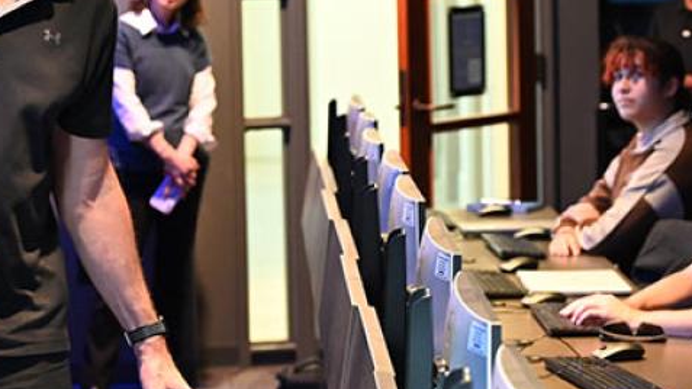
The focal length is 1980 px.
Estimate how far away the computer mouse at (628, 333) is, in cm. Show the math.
Edges: (597, 330), (665, 333)
True span: about 15.5 cm
Span in pixels = sqrt((665 - 597)^2 + (333 - 330)^2) = 68 px
Depth = focal length * true span / span in pixels = 1980 * 15.5 / 68 = 451.3 cm
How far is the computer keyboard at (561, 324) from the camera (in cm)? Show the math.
Edges: (530, 307), (597, 334)
True span: about 17.3 cm
Span in pixels = sqrt((597 - 530)^2 + (334 - 307)^2) = 72 px
Depth = focal length * true span / span in pixels = 1980 * 17.3 / 72 = 475.8 cm
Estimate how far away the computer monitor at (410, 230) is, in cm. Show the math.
Edges: (404, 174), (386, 286)
True span: about 21.4 cm
Span in pixels = sqrt((404 - 386)^2 + (286 - 174)^2) = 113 px
Depth = focal length * true span / span in pixels = 1980 * 21.4 / 113 = 375.0 cm
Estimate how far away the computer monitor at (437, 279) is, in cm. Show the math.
Edges: (440, 219), (433, 360)
True span: about 22.0 cm
Span in pixels = sqrt((440 - 433)^2 + (360 - 219)^2) = 141 px
Depth = focal length * true span / span in pixels = 1980 * 22.0 / 141 = 308.9 cm
